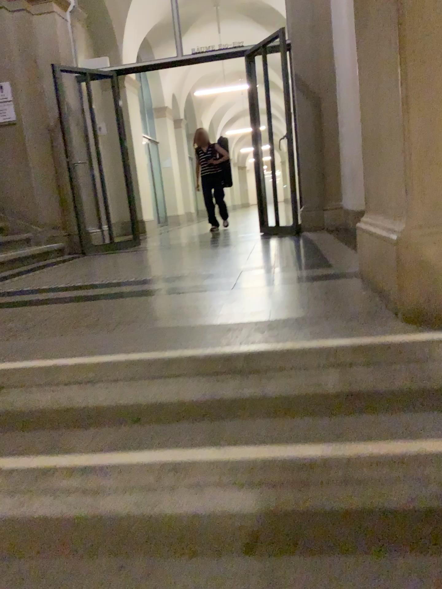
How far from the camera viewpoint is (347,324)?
1.50m

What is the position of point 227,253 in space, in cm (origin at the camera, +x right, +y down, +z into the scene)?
(6, -25, 347)

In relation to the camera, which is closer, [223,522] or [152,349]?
[223,522]

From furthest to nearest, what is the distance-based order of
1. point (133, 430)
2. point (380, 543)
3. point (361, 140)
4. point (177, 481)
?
point (361, 140)
point (133, 430)
point (177, 481)
point (380, 543)

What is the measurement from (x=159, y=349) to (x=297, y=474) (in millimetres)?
559

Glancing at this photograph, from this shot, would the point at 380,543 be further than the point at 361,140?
No

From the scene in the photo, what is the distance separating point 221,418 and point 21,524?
1.83 ft

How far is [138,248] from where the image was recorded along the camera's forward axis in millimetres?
4289

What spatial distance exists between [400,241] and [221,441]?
814mm

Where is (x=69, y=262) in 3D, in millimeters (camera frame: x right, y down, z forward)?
(-1227, -209, 3986)

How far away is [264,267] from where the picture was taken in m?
2.76

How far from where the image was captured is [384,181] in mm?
1861

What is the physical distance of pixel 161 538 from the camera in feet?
3.61

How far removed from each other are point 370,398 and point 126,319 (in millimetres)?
954

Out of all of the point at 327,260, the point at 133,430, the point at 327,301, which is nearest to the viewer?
the point at 133,430

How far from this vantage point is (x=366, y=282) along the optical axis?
204cm

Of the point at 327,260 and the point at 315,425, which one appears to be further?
the point at 327,260

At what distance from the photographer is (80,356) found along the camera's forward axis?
1.49 m

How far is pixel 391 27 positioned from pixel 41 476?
163 centimetres

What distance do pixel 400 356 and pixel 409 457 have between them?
0.36m

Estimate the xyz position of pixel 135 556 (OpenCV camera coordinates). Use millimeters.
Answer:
(-182, 580, 1058)

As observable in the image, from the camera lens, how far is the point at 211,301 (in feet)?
6.74

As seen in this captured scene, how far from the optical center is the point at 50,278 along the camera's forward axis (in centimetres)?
333
